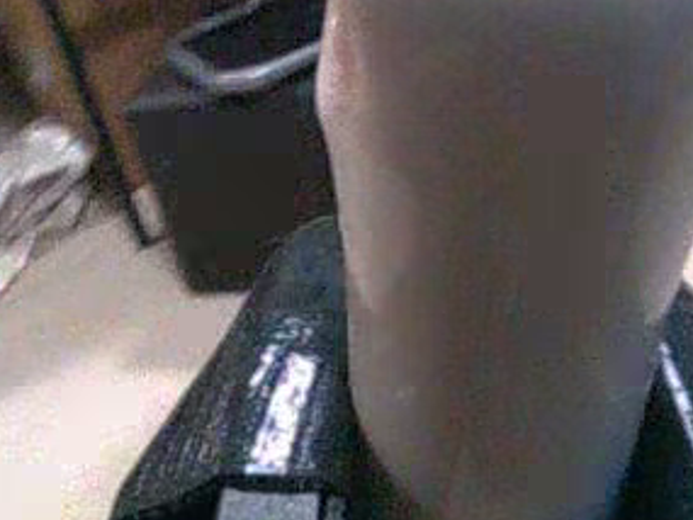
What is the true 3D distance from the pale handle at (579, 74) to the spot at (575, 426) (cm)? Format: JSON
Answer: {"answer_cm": 2.1}
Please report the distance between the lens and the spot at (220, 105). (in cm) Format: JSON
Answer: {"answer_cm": 106.6}
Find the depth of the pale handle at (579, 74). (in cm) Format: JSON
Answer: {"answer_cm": 5.2}
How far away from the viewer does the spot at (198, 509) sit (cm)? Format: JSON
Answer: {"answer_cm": 6.2}
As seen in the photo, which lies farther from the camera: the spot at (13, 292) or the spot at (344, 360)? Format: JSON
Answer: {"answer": "spot at (13, 292)"}
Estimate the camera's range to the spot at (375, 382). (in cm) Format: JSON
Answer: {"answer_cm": 6.2}
